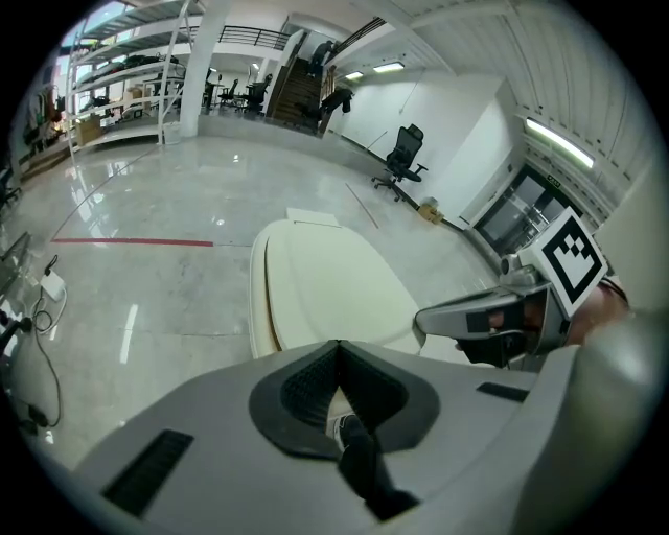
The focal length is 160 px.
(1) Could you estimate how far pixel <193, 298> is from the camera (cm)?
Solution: 42.8 cm
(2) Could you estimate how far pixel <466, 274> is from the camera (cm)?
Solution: 163.2 cm
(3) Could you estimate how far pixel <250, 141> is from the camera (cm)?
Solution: 175.7 cm
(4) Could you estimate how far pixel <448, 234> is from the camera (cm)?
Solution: 247.3 cm
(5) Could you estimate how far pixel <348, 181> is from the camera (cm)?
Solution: 190.3 cm
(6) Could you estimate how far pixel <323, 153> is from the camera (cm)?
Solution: 224.4 cm
